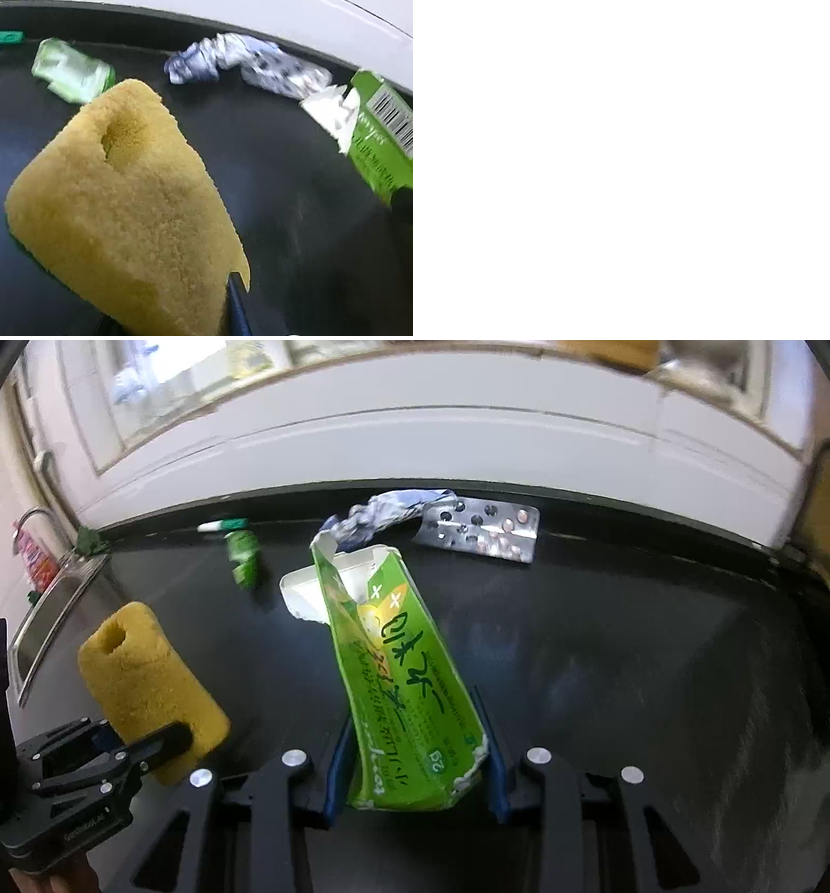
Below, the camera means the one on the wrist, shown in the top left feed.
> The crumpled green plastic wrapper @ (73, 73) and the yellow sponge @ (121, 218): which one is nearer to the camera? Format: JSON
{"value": "yellow sponge"}
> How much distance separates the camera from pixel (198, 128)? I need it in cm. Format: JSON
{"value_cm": 25.0}
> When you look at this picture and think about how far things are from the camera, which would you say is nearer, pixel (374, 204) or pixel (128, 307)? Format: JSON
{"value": "pixel (128, 307)"}
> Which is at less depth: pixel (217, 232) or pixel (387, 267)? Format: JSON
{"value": "pixel (217, 232)"}
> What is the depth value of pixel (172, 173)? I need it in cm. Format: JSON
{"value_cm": 9.8}
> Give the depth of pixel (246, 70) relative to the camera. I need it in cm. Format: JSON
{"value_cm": 33.4}
